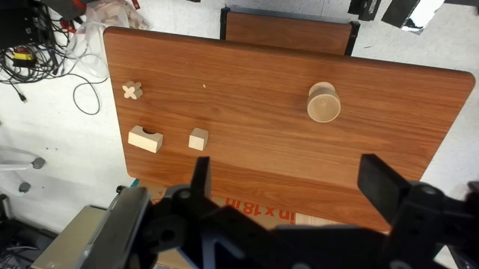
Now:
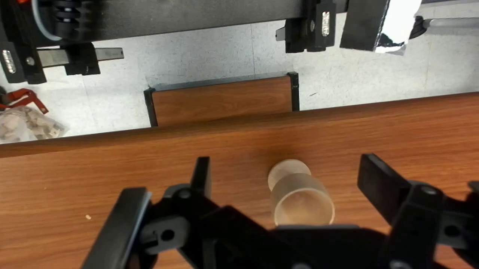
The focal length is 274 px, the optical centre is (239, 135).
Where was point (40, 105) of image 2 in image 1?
[134, 1]
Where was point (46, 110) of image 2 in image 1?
[138, 7]
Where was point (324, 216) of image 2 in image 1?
[333, 111]
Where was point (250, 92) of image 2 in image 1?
[312, 31]
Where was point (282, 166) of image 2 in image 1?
[320, 84]
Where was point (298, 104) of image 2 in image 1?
[351, 52]
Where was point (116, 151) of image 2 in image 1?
[230, 52]
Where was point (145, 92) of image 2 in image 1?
[222, 10]
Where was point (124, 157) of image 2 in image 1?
[233, 57]
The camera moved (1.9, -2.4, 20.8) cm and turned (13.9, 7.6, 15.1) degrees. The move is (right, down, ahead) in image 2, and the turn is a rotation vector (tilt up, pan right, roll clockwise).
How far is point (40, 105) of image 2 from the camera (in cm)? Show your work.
Same point in image 1: (134, 1)
Lens distortion: small
With the camera's turn undone = (134, 1) rotated by (-13.9, -7.6, -15.1) degrees = (76, 105)
Disparity in x = 76 - 40 = 36 px
Pixels from centre = 76 - 239 = -163 px
Depth = (focal length · move right - pixels from centre · move ahead) / disparity = (274 · 1.9 - (-163) · 20.8) / 36 = (520.6 - (-3390.4)) / 36 = 3911 / 36 = 108.6 cm
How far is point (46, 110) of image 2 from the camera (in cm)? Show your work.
Same point in image 1: (138, 7)
Lens distortion: small
With the camera's turn undone = (138, 7) rotated by (-13.9, -7.6, -15.1) degrees = (81, 109)
Disparity in x = 81 - 46 = 35 px
Pixels from centre = 81 - 239 = -158 px
Depth = (focal length · move right - pixels from centre · move ahead) / disparity = (274 · 1.9 - (-158) · 20.8) / 35 = (520.6 - (-3286.4)) / 35 = 3807 / 35 = 108.8 cm
